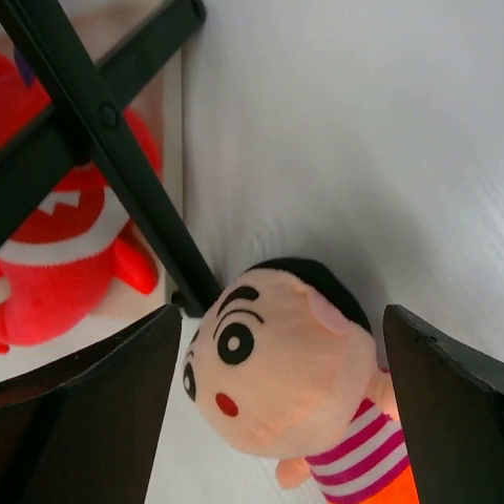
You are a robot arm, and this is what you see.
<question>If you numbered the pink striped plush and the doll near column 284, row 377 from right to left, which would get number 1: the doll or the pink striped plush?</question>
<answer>the pink striped plush</answer>
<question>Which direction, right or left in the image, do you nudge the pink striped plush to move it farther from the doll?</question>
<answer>right</answer>
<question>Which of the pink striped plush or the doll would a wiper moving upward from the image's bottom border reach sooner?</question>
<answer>the pink striped plush</answer>
